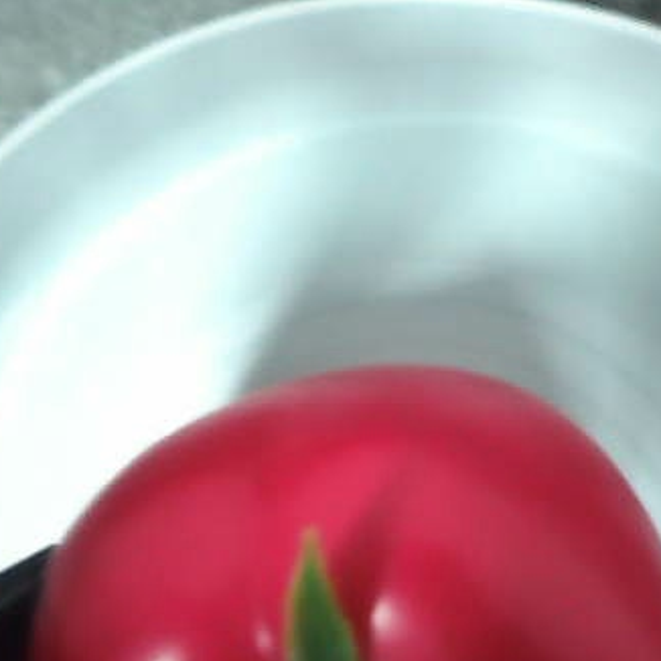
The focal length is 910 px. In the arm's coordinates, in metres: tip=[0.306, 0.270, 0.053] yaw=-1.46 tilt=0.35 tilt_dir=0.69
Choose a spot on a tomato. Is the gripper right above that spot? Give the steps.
Tomato: pixel (370, 580)
Where the gripper would land: (414, 571)
Offset right in the picture ≈ 0.005 m (as if seen from straight overhead; perspective puts the point's pixel left of the landing spot)
Offset up in the picture ≈ 0.014 m
Picture right, in the arm's axes = (cos(yaw), sin(yaw)) = (cos(-1.46), sin(-1.46)) = (0.111, -0.994)
Picture up, in the arm's axes = (-sin(yaw), cos(yaw)) = (0.994, 0.111)
Move = offset right × picture right + offset up × picture up = 0.005 × (0.111, -0.994) + 0.014 × (0.994, 0.111) = (0.014, -0.003) m
Goal = tip + move = (0.306, 0.270) + (0.014, -0.003) = (0.320, 0.267) m
Distance to move = √(0.014² + (-0.003)²) = 0.014 m
Lined up (within 0.02 m)? 0.014 < 0.02, so yes
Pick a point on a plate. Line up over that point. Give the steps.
Plate: pixel (353, 132)
Where the gripper would land: (414, 571)
Offset right in the picture ≈ -0.012 m
Offset up in the picture ≈ 0.061 m
Picture right, in the arm's axes = (cos(yaw), sin(yaw)) = (cos(-1.46), sin(-1.46)) = (0.111, -0.994)
Picture up, in the arm's axes = (-sin(yaw), cos(yaw)) = (0.994, 0.111)
Move = offset right × picture right + offset up × picture up = -0.012 × (0.111, -0.994) + 0.061 × (0.994, 0.111) = (0.059, 0.019) m
Goal = tip + move = (0.306, 0.270) + (0.059, 0.019) = (0.365, 0.289) m
Distance to move = √(0.059² + 0.019²) = 0.062 m
Lined up already (within 0.02 m)? 0.062 ≥ 0.02, so no
